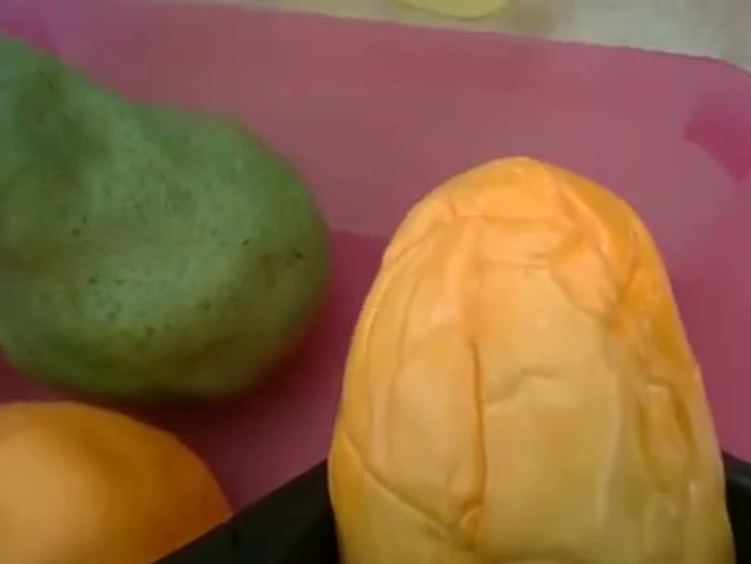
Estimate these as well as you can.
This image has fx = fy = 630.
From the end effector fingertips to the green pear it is 0.088 metres.
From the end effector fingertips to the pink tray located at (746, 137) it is 0.159 metres.
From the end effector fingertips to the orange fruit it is 0.080 metres.
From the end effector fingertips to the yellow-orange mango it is 0.040 metres.
